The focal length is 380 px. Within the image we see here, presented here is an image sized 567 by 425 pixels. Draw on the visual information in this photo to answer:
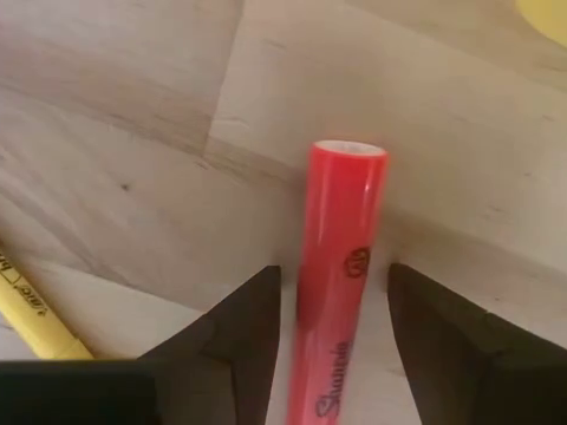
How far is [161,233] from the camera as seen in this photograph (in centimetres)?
11.2

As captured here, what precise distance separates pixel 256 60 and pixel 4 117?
6.9 centimetres

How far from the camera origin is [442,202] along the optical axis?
10.2cm

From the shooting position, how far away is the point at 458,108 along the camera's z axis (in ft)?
0.305

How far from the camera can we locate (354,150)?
3.44 inches

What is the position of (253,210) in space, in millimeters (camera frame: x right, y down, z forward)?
(-8, 0, 107)

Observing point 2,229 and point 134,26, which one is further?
point 2,229

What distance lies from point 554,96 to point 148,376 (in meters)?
0.105

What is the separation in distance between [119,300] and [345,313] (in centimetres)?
7.1

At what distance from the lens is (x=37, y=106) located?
0.102 meters

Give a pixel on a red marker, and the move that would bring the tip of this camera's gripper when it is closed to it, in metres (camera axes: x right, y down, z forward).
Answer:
(341, 224), offset (-0.003, -0.016, -0.021)

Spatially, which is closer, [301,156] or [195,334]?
[195,334]

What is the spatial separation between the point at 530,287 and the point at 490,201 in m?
0.031

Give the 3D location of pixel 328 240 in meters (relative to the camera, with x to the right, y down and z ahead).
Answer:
(0.011, 0.007, 0.089)

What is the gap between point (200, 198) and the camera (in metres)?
0.107

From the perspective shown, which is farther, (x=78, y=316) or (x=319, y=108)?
(x=78, y=316)

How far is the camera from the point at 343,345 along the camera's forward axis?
0.327 feet

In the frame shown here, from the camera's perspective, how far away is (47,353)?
0.385 feet
